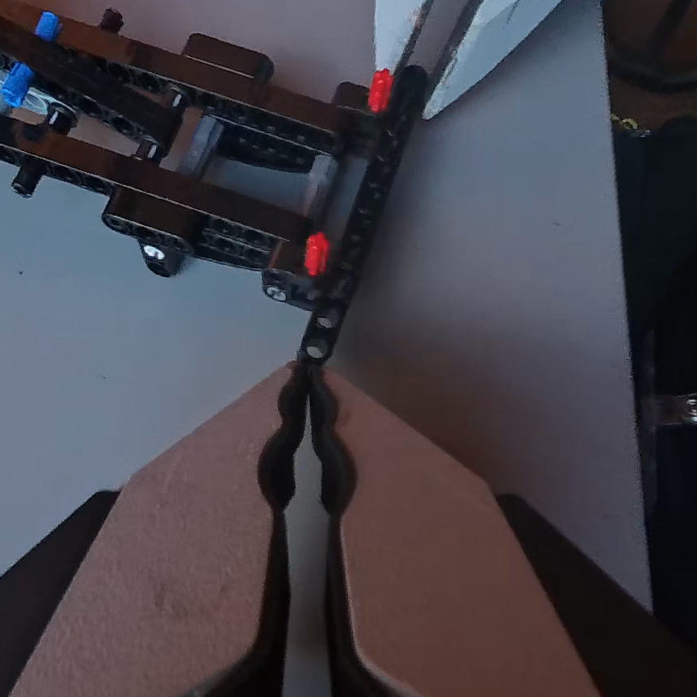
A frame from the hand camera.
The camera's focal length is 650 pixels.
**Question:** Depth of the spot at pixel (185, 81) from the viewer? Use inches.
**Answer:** roughly 6.6 inches

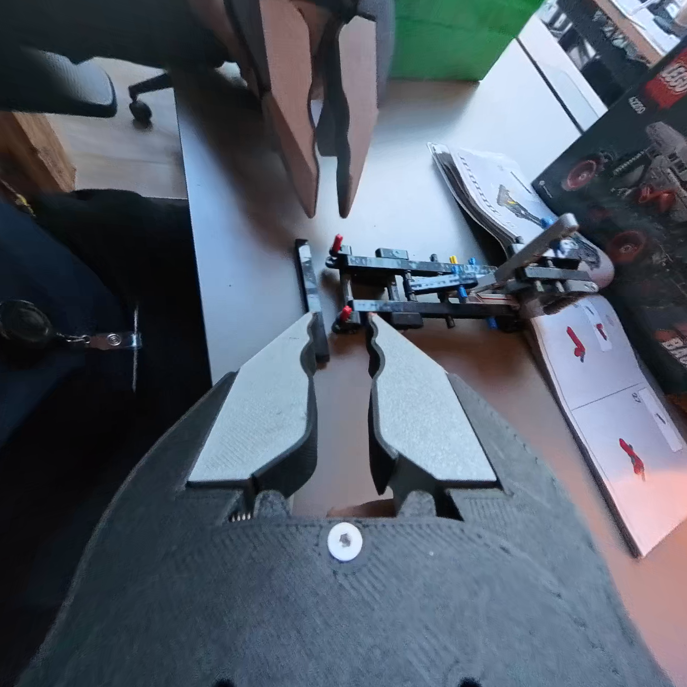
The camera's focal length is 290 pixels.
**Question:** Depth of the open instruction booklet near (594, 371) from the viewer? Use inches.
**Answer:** roughly 9.7 inches

